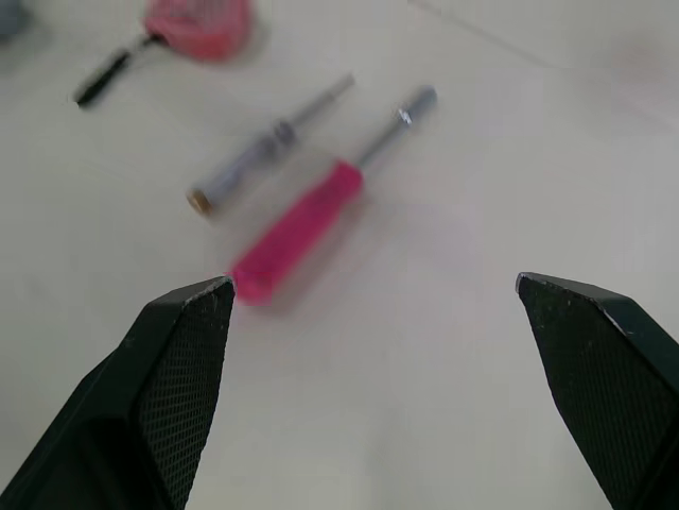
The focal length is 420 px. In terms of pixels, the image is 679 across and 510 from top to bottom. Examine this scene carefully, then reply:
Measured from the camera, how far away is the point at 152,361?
6.1 cm

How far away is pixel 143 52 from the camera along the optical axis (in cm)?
24.9

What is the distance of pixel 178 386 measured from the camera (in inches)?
2.65

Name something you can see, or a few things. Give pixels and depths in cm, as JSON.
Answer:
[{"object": "pink screwdriver", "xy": [308, 231], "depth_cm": 19.9}]

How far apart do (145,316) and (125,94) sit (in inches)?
8.34

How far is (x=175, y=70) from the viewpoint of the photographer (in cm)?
24.6

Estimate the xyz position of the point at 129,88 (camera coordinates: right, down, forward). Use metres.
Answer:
(-0.121, -0.095, 0.236)

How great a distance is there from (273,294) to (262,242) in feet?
0.081

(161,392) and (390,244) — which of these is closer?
(161,392)

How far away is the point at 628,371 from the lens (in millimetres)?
63

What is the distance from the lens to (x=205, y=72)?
0.815ft

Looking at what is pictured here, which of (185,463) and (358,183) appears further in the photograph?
(358,183)

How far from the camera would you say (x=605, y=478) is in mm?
70

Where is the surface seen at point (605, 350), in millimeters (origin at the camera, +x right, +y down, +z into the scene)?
(44, 16, 69)

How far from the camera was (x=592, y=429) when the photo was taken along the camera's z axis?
0.073 metres

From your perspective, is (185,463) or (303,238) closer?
(185,463)

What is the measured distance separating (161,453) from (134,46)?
0.265 meters

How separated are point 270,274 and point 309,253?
28 mm
